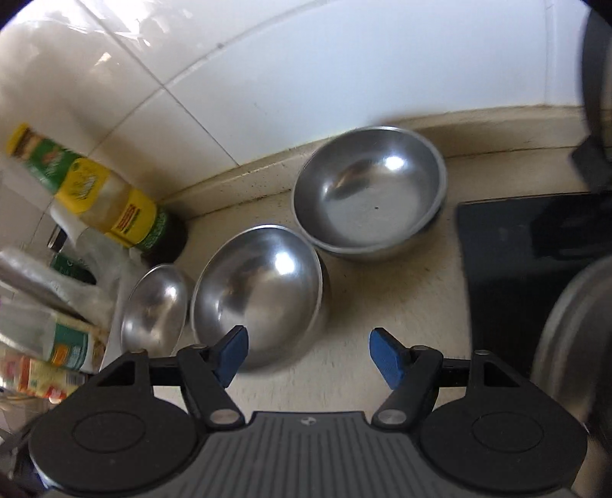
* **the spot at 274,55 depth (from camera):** 0.173 metres
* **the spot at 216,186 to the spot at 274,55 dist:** 0.169 metres
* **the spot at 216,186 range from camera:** 0.305 metres
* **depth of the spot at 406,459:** 0.042 metres
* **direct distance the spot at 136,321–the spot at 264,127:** 0.242 metres
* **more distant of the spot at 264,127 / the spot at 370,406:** The spot at 264,127
